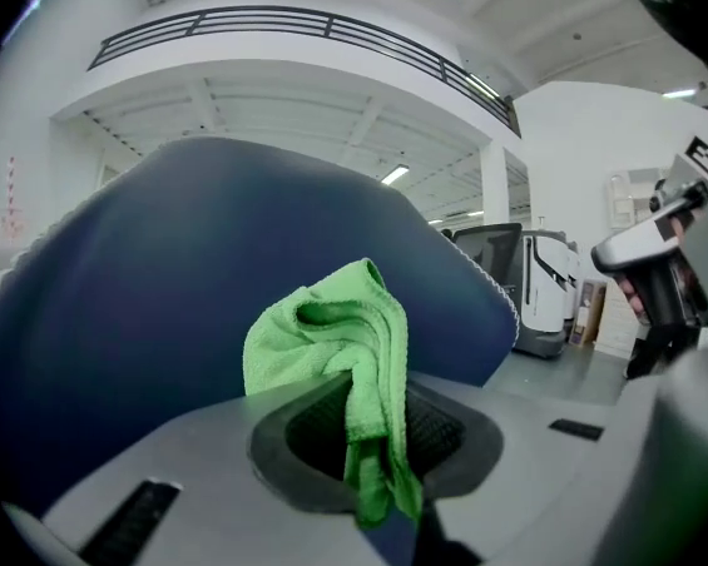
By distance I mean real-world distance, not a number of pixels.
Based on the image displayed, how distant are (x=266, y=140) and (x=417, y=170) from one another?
284.9 centimetres

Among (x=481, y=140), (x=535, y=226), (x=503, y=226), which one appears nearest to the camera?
(x=503, y=226)

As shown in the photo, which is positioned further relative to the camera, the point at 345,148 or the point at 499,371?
the point at 345,148

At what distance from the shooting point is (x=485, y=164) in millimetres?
1928

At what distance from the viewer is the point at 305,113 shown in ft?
6.358

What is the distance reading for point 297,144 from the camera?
2638 mm

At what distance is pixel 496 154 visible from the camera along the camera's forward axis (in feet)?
5.863

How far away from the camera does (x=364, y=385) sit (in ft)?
0.251

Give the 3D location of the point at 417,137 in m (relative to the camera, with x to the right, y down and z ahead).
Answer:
(0.936, -2.206, 2.337)

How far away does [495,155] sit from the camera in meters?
1.796

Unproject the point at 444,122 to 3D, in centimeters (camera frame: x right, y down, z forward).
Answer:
(100.7, -185.2, 163.6)

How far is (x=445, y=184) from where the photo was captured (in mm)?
3805

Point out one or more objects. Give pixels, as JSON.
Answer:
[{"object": "cloth", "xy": [341, 347]}]

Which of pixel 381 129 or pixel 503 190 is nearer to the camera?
pixel 503 190

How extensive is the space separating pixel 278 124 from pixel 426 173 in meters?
2.900

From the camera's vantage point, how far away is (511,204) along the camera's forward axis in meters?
4.174

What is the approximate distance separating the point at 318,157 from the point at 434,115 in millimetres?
2176

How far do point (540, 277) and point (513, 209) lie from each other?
486.2cm
